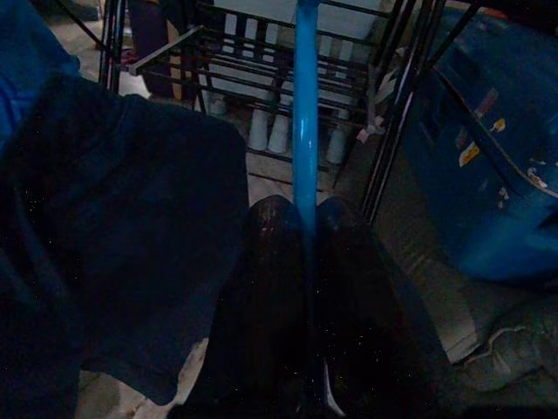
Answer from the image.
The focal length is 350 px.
Going by depth from the camera, is the point at (x=292, y=312) the nearer one relative to the blue container located at (x=487, y=175)? Return a boolean.
true
If you measured from the camera, how much farther would the point at (x=535, y=379) be than the point at (x=197, y=210)? Measure in millimetres.
approx. 117 mm
Has the point at (x=36, y=327) got more than 100 mm of space between it and the camera? Return a boolean.
true
Depth to the point at (x=191, y=241), please. Measure in millimetres.
approx. 304 mm
How far is the point at (x=240, y=185) from me, looking through this camera? Measure in millimetres.
approx. 317 mm
Where along the depth axis is the point at (x=438, y=260), counting from the camera? Measure in millimetres.
approx. 564 mm
What distance separates the blue container located at (x=487, y=175) from the point at (x=36, y=327)? Measure in millimetres.
approx. 512 mm
